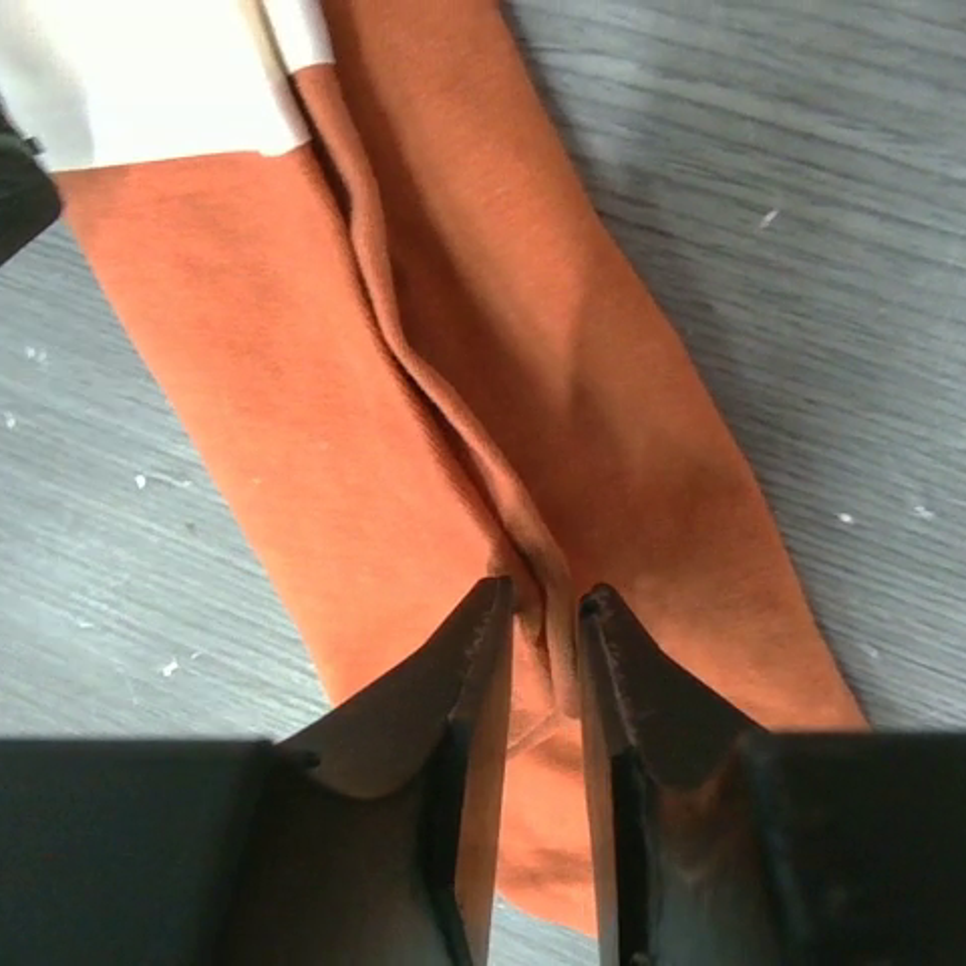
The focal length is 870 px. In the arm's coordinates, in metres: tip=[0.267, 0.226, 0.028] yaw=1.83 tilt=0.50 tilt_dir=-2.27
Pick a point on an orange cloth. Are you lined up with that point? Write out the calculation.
Orange cloth: at (405, 337)
Where the gripper would land: (541, 595)
Error right in the image ≈ -0.023 m
Error up in the image ≈ 0.043 m
Image right, in the arm's axes = (cos(yaw), sin(yaw)) = (cos(1.83), sin(1.83)) = (-0.256, 0.967)
Image up, in the arm's axes = (-sin(yaw), cos(yaw)) = (-0.967, -0.256)
Move = error right × image right + error up × image up = -0.023 × (-0.256, 0.967) + 0.043 × (-0.967, -0.256) = (-0.036, -0.033) m
Target = tip + move = (0.267, 0.226) + (-0.036, -0.033) = (0.231, 0.193) m
Length of the move = √((-0.036)² + (-0.033)²) = 0.049 m
Lined up (within 0.02 m)? 0.049 ≥ 0.02, so no
